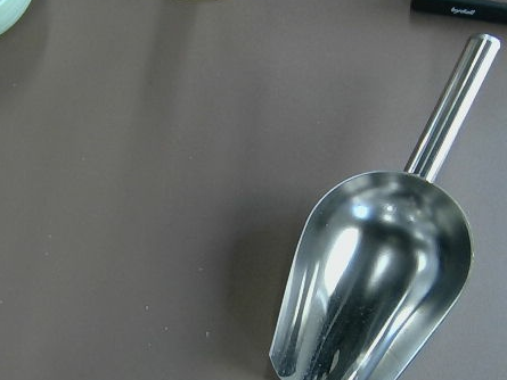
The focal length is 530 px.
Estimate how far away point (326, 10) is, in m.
0.378
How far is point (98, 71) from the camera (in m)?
0.378
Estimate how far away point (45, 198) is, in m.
0.364
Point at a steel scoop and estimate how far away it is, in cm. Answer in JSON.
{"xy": [374, 292], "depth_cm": 32.4}
